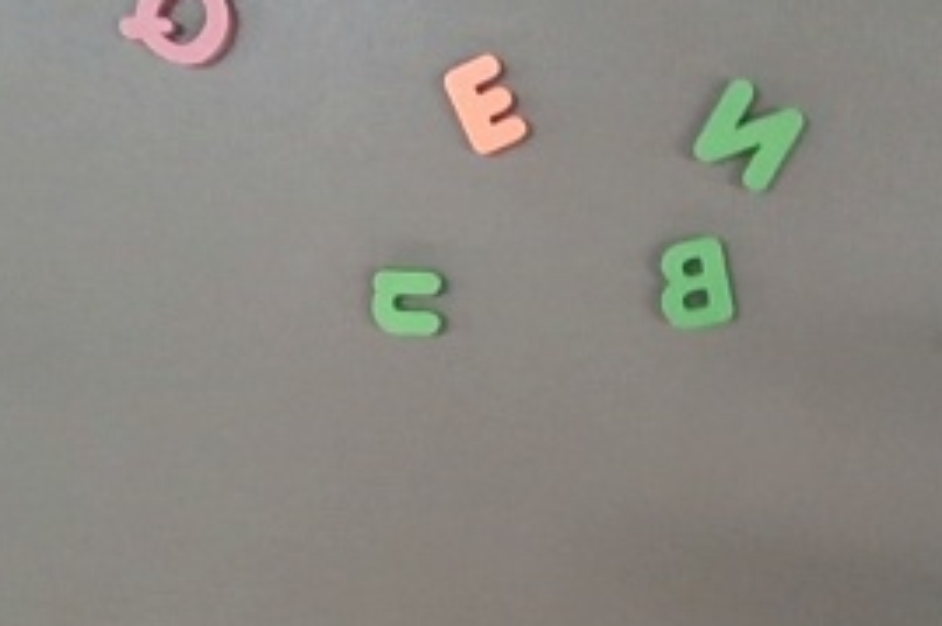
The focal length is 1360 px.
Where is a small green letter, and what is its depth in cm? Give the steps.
Location: (698, 285)
Edges: (693, 240), (700, 327)
Size in the image = √((700 - 693)² + (327 - 240)²) = 87 px
Physical size ≈ 3.2 cm
Distance = focal length · physical size / size in the image = 1360 · 3.2 / 87 = 50.0 cm
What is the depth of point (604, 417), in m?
0.510
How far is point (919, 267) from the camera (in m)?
0.498
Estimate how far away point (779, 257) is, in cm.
49.8
